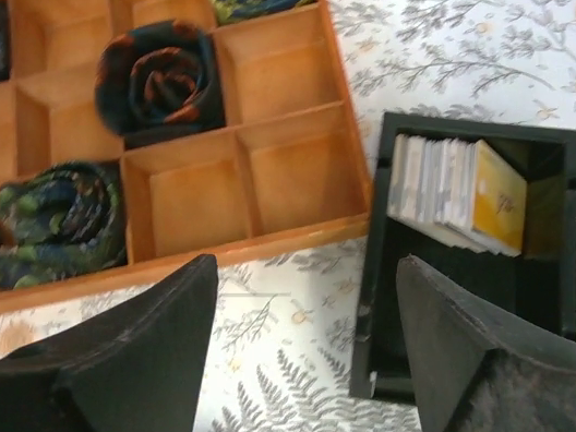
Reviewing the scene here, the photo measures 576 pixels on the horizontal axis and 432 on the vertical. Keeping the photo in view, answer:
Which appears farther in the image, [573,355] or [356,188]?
[356,188]

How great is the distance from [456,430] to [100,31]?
445mm

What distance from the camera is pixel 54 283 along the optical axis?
0.333 metres

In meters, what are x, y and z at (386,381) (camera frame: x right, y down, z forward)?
(0.062, 0.103, 0.294)

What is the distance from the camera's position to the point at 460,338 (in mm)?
83

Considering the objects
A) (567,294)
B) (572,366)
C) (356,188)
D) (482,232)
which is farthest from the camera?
(356,188)

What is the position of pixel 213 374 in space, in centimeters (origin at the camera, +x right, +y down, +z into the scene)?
(-5.4, 11.7, 35.1)

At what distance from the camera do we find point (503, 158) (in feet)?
0.996

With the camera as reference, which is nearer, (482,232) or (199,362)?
(199,362)

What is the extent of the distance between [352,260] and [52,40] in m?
0.332

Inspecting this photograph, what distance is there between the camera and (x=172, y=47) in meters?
0.350

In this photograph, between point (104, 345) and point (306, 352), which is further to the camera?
point (306, 352)

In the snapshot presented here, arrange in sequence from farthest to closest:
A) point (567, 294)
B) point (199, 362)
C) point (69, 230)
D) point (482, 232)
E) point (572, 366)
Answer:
point (69, 230) → point (482, 232) → point (567, 294) → point (199, 362) → point (572, 366)

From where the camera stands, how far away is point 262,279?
361 millimetres

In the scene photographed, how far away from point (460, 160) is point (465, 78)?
0.404ft

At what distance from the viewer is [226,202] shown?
0.374m

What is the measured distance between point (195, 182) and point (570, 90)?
12.01 inches

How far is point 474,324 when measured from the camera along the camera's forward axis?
0.088 m

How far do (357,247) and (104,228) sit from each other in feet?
0.583

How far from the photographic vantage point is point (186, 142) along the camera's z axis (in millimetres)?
345

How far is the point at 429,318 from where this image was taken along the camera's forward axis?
10.3 centimetres

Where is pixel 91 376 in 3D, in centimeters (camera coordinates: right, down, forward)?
(-2.6, 2.1, 6.3)

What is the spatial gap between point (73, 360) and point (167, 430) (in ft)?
0.113
